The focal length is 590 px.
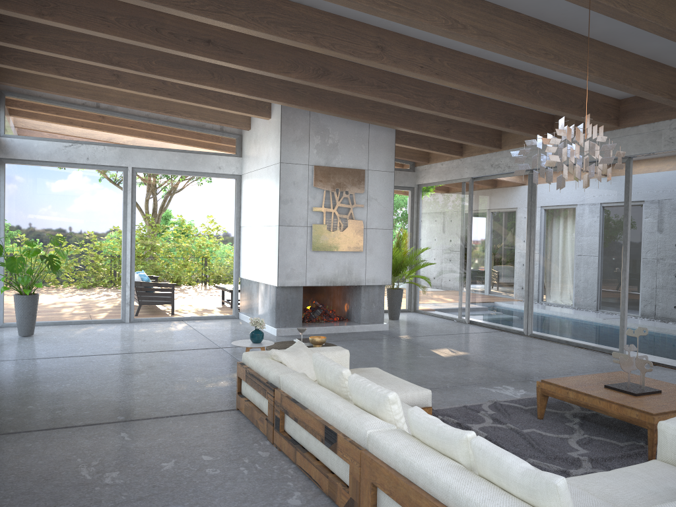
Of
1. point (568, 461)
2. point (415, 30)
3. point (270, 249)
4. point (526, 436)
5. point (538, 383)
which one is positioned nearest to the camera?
point (568, 461)

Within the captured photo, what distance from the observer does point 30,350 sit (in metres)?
7.53

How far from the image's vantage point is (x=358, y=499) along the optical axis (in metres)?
3.07

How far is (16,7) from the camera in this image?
5.88 metres

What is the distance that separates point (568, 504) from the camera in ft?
7.04

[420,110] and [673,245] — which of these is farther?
[673,245]

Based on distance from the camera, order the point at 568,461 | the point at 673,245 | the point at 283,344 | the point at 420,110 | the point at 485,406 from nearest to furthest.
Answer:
the point at 568,461 → the point at 485,406 → the point at 283,344 → the point at 420,110 → the point at 673,245

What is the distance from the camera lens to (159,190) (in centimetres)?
1033

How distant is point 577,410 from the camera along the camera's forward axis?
210 inches

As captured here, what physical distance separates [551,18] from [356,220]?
15.1 ft

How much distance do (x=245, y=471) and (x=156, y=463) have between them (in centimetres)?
62

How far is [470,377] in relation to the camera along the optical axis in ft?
21.6

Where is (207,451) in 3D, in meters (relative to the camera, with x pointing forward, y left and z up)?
(4.12, 0.92, -1.40)

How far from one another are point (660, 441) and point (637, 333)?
1.52 m

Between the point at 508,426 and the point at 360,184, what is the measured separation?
18.1 ft

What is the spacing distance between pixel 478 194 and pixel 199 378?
21.8ft

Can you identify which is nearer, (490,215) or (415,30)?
(415,30)

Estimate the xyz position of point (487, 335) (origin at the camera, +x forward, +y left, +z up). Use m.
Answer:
(9.68, -2.47, -1.35)

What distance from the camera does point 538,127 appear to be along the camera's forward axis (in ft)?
29.1

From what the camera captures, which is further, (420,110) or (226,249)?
(226,249)

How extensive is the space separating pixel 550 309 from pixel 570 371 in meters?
2.35

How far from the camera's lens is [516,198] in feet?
32.7

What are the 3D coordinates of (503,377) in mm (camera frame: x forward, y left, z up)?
(6638, -1875, -1403)
